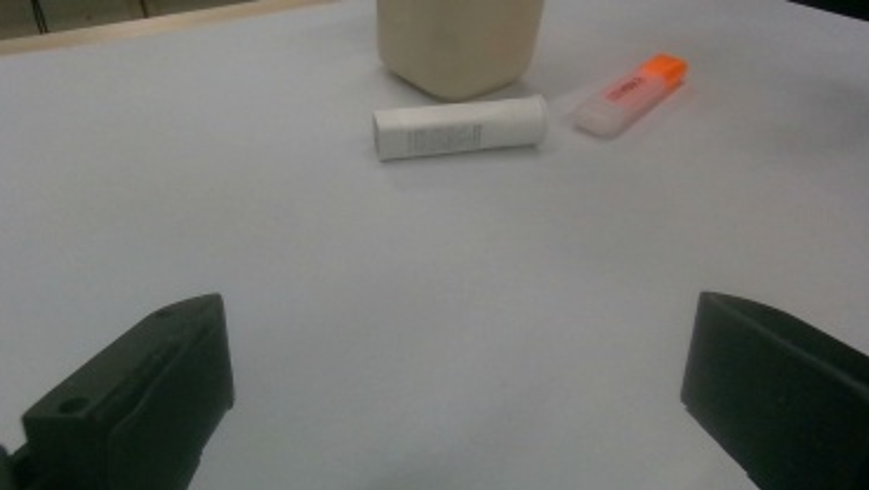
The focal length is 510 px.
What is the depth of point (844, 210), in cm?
24.9
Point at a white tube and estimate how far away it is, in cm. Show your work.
Position in the image: (434, 130)
Opposite edges: (375, 136), (546, 120)
Size in the image = √((546 - 375)² + (136 - 120)²) = 172 px
True size ≈ 8.9 cm
Distance from the camera = focal length × true size / size in the image = 510 × 8.9 / 172 = 26.4 cm
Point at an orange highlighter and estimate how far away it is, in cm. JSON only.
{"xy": [611, 111], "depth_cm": 28.7}
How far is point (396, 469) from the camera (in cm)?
14.9
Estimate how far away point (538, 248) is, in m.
0.219
